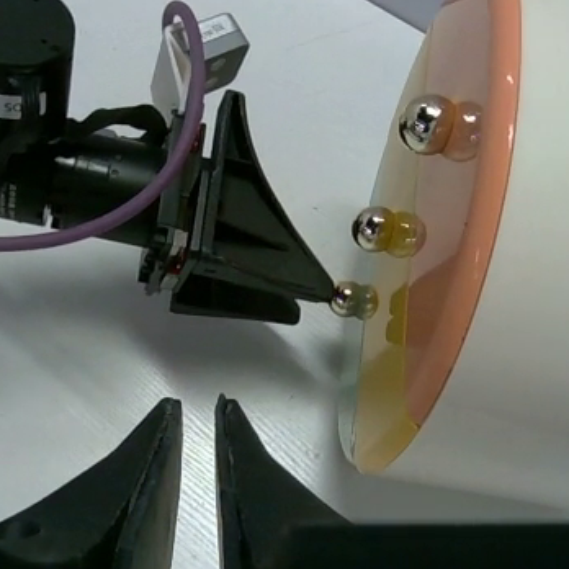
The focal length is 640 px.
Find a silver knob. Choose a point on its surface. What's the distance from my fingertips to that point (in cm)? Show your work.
Where the fingertips would meet: pixel (199, 414), depth ≈ 14.9 cm
Silver knob: pixel (427, 121), depth ≈ 24.0 cm
Ahead = object depth - fingertip depth = 24.0 - 14.9 = 9.1 cm
Right of the fingertips ≈ 8.2 cm
Down from the fingertips ≈ -10.0 cm
Total distance = sqrt(ahead^2 + right^2 + down^2) = sqrt(9.1^2 + 8.2^2 + (-10.0)^2) = 15.8 cm
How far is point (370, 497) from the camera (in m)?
0.394
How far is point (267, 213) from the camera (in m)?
0.339
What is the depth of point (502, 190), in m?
0.190
